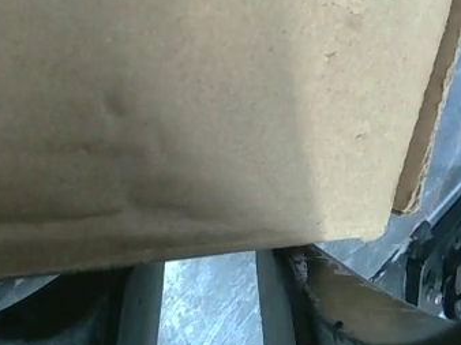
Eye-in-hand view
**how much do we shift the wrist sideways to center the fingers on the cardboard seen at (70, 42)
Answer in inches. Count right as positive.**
-0.7

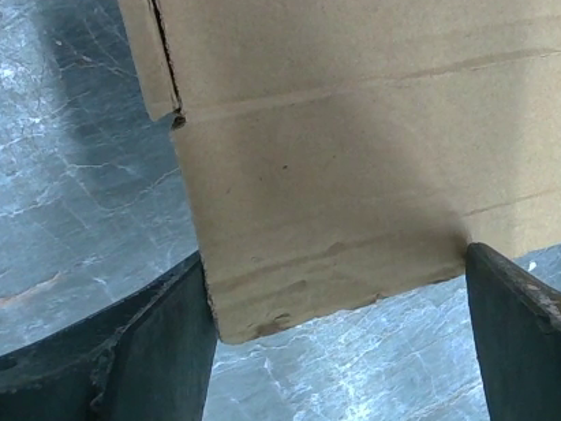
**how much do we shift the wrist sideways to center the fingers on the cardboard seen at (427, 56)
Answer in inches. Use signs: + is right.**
0.8

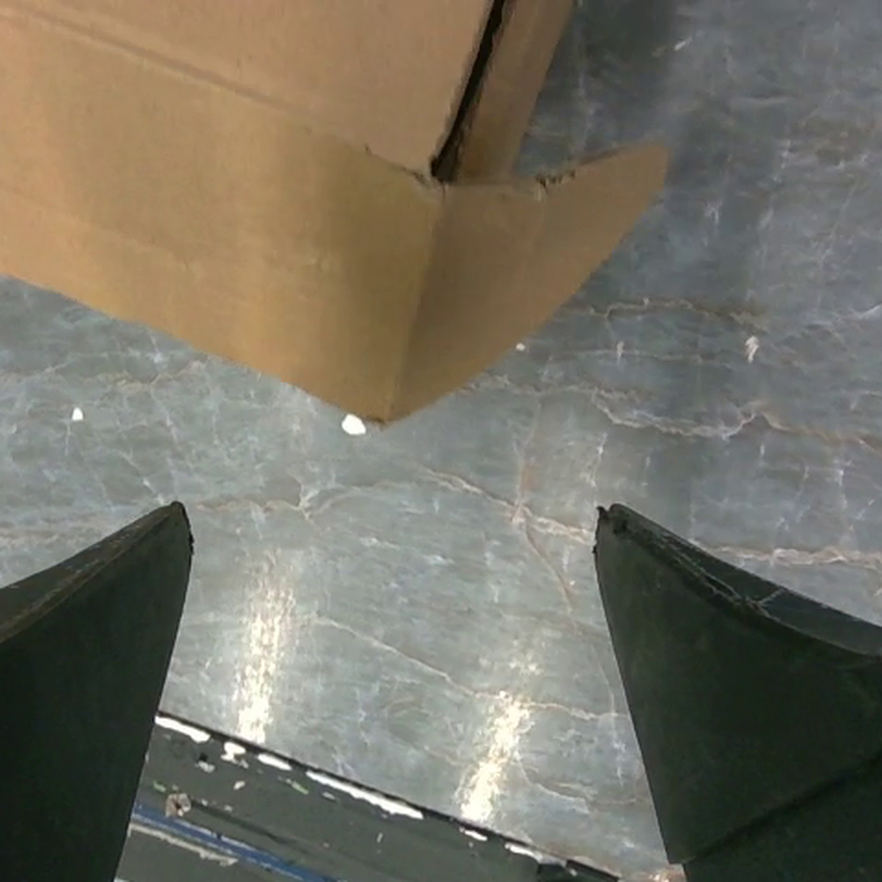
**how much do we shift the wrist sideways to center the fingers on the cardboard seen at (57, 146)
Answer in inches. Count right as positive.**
-2.2

